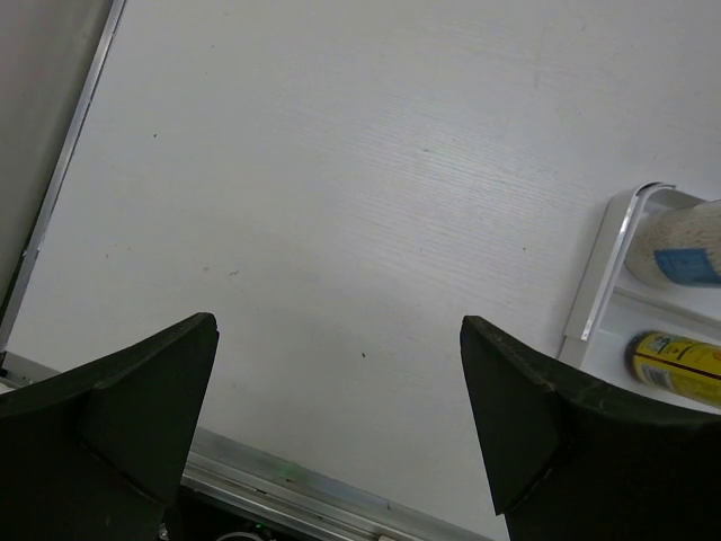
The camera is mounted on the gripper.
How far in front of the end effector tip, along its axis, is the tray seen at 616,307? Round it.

13 cm

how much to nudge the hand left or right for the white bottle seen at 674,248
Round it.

22 cm right

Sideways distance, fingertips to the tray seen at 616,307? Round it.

22 cm right

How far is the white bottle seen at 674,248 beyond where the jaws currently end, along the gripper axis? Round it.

12 cm

